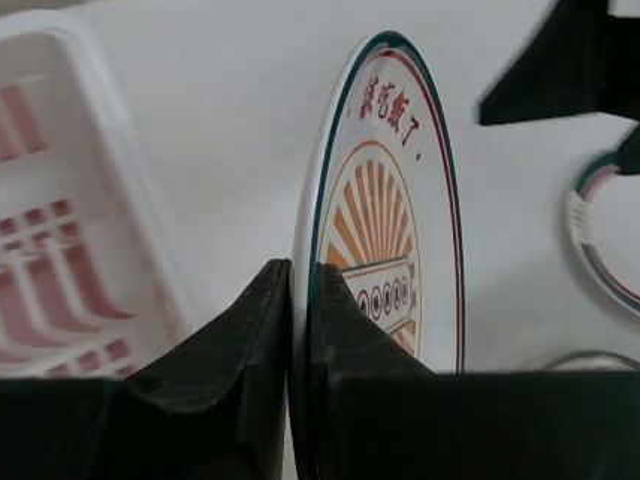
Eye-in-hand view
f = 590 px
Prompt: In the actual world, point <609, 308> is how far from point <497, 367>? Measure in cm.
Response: 12.6 cm

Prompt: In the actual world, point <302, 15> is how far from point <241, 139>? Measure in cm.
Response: 16.0 cm

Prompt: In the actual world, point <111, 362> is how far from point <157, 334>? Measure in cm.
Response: 3.7 cm

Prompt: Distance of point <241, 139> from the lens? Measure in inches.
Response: 20.0 in

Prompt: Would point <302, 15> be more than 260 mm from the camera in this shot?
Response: Yes

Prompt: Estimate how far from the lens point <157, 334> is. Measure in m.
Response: 0.407 m

